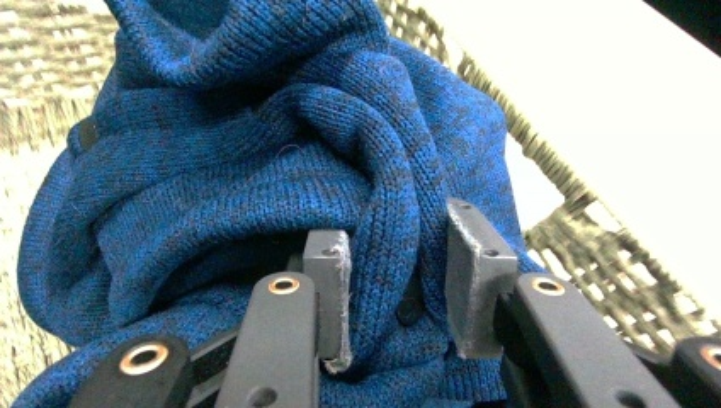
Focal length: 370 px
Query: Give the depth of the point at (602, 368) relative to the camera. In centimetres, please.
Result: 5.2cm
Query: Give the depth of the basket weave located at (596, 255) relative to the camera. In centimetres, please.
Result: 15.6cm
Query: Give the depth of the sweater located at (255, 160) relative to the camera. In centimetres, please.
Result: 9.5cm
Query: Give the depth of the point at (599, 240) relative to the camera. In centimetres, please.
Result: 15.3cm
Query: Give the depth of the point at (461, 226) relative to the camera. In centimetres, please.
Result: 8.5cm
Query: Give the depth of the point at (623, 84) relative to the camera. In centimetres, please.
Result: 43.3cm
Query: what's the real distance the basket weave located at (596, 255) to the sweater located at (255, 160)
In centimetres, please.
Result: 14.5cm
